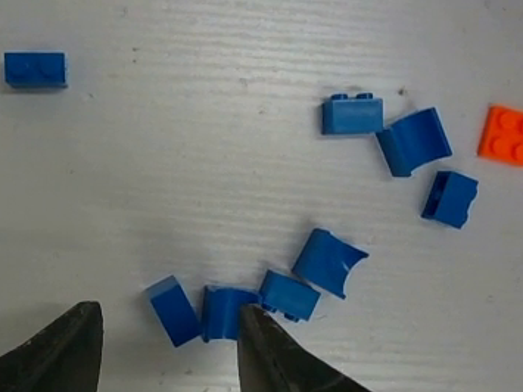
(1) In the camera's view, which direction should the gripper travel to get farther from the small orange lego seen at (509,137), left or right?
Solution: Left
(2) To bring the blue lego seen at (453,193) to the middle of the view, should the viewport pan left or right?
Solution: Right
